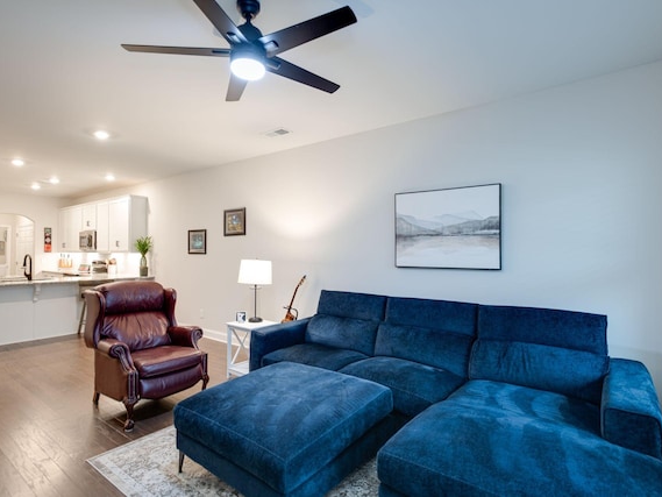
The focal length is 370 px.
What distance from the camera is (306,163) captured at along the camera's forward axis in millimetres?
4327

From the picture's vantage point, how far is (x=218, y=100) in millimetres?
3080

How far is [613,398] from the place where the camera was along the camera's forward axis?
69.8 inches

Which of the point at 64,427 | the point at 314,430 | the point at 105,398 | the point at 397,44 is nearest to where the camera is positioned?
the point at 314,430

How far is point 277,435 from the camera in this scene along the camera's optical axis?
1.69 metres

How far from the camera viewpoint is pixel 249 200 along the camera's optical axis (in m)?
4.92

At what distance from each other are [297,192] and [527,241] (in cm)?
254

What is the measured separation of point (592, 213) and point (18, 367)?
19.2ft

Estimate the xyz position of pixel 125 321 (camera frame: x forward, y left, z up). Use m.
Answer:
(3.30, 1.86, -0.66)

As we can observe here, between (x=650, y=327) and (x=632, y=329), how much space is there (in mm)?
101

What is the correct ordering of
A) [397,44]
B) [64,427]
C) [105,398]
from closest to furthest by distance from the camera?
[397,44], [64,427], [105,398]

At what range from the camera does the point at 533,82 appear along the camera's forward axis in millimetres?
2739

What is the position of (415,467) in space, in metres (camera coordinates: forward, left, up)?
(1.53, -0.35, -0.91)

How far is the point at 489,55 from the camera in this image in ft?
7.80

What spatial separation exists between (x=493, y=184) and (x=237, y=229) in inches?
131

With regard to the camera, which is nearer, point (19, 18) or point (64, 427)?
point (19, 18)

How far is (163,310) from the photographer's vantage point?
3.65 metres

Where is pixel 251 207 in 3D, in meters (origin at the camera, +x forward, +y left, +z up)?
(4.89, 1.06, 0.54)

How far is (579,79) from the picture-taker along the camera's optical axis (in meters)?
2.71

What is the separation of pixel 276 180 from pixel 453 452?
371cm

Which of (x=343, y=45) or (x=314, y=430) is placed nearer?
(x=314, y=430)

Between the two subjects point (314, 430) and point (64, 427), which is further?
point (64, 427)

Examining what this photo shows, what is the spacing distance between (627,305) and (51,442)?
406 cm
